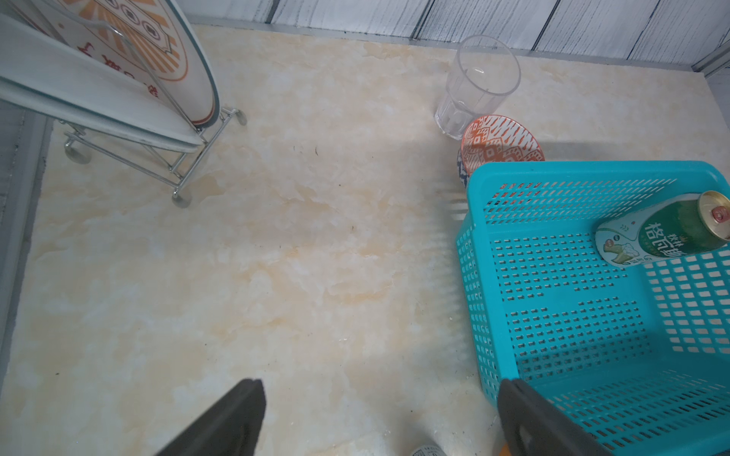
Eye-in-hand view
Where along the depth axis is the spot at pixel (476, 371), counting from the camera? [mm]
296 mm

What's the depth of the spot at pixel (419, 54) in this frame? [mm]
403 mm

If you stretched a string from the spot at pixel (476, 371) straight to the spot at pixel (419, 54), how long would it be? [mm]
431 mm

please estimate depth for the spot at pixel (127, 393)
[mm]
231 mm

From the camera, how far is the spot at pixel (335, 254)? [mm]
299 mm

Estimate depth: the spot at pixel (317, 331). [mm]
275 mm

How far is the spot at pixel (317, 331) located from the spot at pixel (463, 258)? [mm]
184 mm

What distance separates the spot at pixel (463, 258) from the camera? [mm]
304 mm

